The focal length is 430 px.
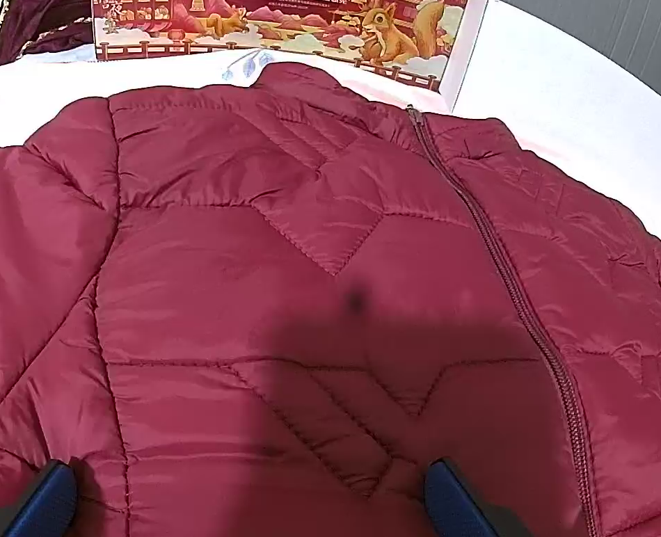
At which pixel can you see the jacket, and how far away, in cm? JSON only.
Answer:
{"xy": [250, 302], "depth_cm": 12.9}

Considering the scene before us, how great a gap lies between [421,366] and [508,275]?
7.0 centimetres

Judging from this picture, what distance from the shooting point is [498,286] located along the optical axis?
0.16 metres

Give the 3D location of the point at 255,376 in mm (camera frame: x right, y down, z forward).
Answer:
(-20, 29, 110)

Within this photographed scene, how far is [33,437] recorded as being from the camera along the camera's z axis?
85mm

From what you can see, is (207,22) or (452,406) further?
(207,22)

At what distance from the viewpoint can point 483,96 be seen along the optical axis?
15.69 inches

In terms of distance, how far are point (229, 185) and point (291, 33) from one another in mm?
338

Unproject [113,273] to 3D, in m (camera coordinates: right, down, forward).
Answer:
(-0.070, 0.000, 0.128)

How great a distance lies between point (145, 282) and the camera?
0.13 meters

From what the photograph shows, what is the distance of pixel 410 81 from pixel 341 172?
35.8 cm

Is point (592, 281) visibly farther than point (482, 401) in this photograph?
Yes

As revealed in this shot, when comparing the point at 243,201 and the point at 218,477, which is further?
the point at 243,201

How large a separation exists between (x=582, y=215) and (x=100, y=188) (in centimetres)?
27.1

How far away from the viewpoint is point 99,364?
102 mm

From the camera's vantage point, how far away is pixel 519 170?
25.6 centimetres

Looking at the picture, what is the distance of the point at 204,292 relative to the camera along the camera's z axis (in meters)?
0.13

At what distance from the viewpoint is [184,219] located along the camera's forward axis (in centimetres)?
15.2
